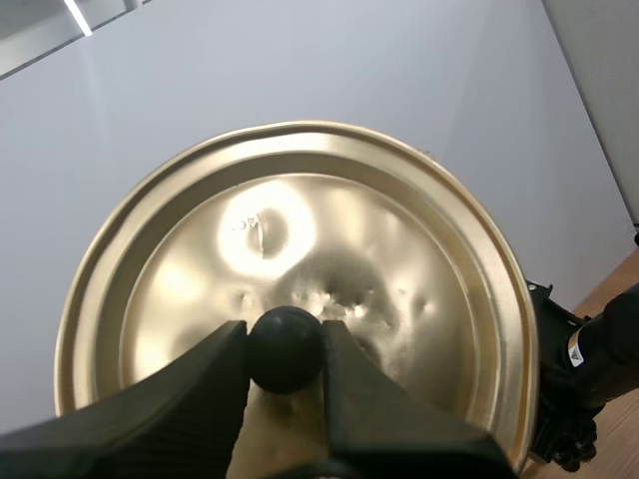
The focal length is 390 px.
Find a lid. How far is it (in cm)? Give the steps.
Position in the image: (331, 220)
Opposite edges: (86, 255), (531, 307)
Apparent size = √((531 − 86)² + (307 − 255)²) = 448 px
True size ≈ 16.0 cm
Depth = focal length × true size ÷ apparent size = 390 × 16.0 ÷ 448 = 13.9 cm
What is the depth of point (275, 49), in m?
0.504
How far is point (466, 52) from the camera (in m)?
0.604
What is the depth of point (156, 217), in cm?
14.9
